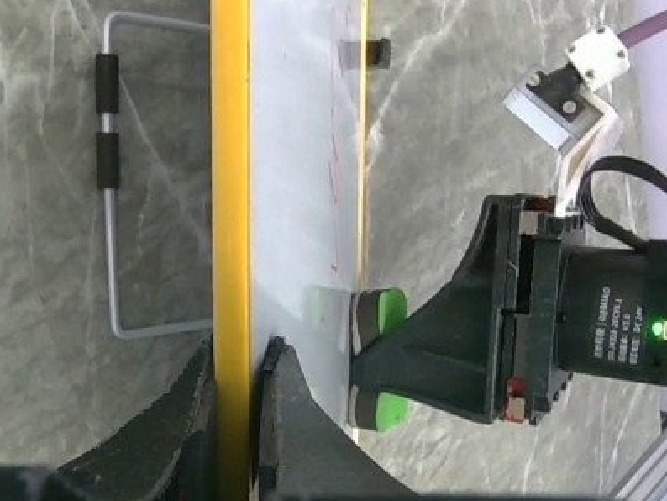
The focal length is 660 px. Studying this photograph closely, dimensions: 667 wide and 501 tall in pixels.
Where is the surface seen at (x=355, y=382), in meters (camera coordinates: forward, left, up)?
(0.332, -0.011, -0.067)

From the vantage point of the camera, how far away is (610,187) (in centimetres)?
64.0

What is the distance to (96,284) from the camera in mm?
303

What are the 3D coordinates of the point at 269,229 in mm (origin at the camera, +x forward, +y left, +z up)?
(137, 13, 4)

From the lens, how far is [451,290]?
12.02 inches

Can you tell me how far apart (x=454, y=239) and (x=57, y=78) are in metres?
0.30

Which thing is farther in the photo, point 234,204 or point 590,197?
point 590,197

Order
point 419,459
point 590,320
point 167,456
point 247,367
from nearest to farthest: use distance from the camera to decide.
point 167,456 → point 247,367 → point 590,320 → point 419,459

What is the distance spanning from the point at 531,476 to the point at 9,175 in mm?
500

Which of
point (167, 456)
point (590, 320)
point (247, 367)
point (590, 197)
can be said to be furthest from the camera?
point (590, 197)

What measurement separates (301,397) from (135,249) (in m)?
0.23

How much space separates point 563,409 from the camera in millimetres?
615

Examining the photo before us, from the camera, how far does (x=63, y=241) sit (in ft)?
0.95

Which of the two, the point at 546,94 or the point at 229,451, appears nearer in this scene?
the point at 229,451

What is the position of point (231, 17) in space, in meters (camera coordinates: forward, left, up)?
(0.116, 0.018, 0.041)

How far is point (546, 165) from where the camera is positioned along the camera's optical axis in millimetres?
562

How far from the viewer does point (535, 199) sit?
288 mm

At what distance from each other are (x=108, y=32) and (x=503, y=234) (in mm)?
198

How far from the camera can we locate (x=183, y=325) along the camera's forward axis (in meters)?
0.34

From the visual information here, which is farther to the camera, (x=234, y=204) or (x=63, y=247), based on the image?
(x=63, y=247)

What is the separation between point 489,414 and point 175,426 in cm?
22.3

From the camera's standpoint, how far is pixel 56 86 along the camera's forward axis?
0.934 ft

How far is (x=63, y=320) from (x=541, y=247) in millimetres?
212
